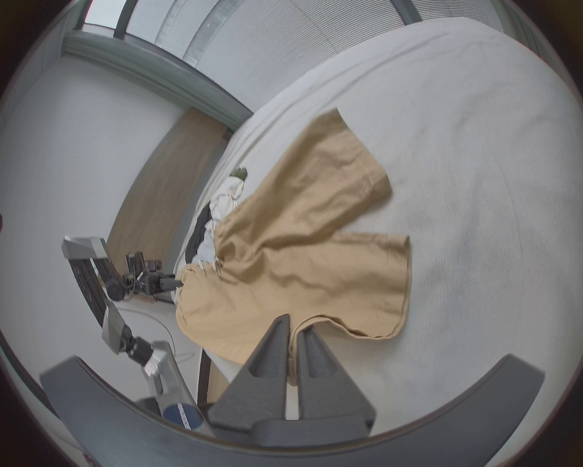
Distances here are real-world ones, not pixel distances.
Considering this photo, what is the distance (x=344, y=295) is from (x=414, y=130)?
25.3 centimetres

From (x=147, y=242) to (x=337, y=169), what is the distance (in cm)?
109.5

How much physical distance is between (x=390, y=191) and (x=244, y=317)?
275 millimetres

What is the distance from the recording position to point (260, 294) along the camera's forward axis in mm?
247

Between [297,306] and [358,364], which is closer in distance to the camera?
[358,364]

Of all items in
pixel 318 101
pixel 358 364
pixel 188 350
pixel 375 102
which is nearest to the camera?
pixel 358 364

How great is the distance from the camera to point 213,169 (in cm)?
113.4

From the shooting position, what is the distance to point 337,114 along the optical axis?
0.812 feet

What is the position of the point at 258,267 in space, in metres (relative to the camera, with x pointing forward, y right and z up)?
(0.265, -0.056, -0.056)

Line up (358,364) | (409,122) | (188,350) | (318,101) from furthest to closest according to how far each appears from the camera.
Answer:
(188,350) → (318,101) → (409,122) → (358,364)

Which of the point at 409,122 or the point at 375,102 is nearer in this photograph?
the point at 409,122

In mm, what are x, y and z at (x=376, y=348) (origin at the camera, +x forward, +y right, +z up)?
(128, 89, -118)

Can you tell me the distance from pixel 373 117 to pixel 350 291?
0.992 ft

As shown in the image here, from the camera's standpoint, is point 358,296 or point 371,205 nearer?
point 358,296

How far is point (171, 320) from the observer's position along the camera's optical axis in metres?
0.88

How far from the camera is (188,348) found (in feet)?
2.99

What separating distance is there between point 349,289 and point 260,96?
1.46 m

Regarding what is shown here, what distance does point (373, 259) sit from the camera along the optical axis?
0.15 meters

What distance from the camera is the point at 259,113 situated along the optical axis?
91.7 cm

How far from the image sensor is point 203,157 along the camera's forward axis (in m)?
1.05

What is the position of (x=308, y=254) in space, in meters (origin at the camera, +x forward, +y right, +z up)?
(0.209, 0.024, -0.027)

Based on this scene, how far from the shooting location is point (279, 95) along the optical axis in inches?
31.58

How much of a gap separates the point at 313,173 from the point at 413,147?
16.3 cm
